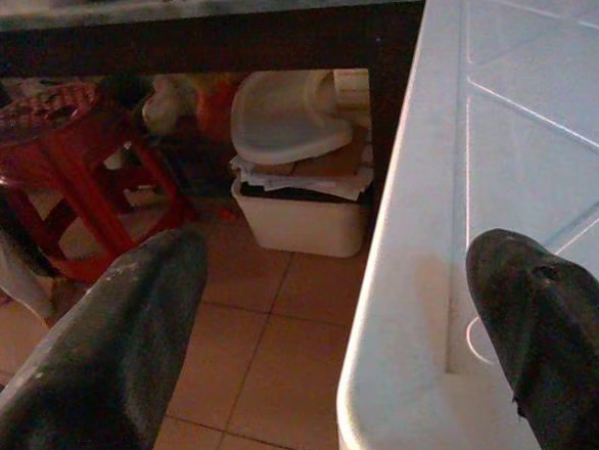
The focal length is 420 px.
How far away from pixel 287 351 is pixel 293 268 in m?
0.19

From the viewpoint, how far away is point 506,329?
0.263 ft

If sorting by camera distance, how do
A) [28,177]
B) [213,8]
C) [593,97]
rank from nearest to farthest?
[593,97], [213,8], [28,177]

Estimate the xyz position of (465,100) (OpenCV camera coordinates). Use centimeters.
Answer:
(7.9, -5.9, 19.5)

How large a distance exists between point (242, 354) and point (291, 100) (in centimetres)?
56.1

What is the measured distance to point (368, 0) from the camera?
395 mm

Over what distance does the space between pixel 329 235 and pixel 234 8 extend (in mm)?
556

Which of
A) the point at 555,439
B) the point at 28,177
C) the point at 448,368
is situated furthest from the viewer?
the point at 28,177

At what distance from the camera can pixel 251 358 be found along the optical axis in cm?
85.4

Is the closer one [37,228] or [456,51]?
[456,51]

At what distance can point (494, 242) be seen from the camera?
91 mm

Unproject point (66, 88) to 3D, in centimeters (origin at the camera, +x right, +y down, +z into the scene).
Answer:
(-48.9, -28.7, 88.7)

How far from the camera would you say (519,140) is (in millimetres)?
167

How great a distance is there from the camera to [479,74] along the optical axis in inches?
8.23

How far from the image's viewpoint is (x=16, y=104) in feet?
2.90

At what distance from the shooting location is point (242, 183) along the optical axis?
3.014 feet

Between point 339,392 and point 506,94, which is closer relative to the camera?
point 339,392

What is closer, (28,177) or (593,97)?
(593,97)

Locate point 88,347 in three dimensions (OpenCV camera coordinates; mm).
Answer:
(-30, 17, 59)

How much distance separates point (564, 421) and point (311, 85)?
3.105 ft

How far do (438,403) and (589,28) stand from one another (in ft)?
0.78

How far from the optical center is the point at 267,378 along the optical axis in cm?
82.5

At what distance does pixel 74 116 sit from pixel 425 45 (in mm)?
790
